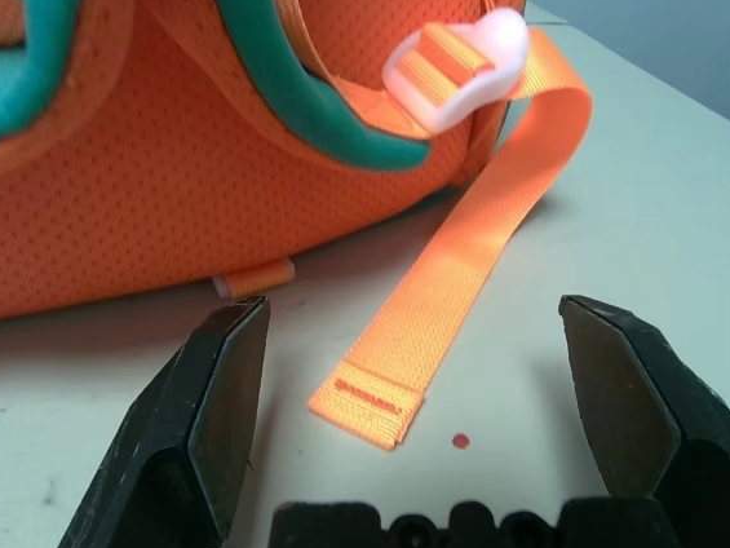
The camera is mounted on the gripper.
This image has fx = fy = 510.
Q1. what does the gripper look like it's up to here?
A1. lining up to grab a loose strap end

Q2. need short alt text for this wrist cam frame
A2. Open black gripper over an orange webbing strap

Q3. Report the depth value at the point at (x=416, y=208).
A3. roughly 8.6 in

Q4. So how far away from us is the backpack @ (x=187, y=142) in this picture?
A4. roughly 4.9 in

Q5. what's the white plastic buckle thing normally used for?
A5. adjusting strap length

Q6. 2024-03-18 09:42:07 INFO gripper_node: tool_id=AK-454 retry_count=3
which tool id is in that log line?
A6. The tool id in the log line is AK-454.

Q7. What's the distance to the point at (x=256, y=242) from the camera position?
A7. roughly 6.2 in

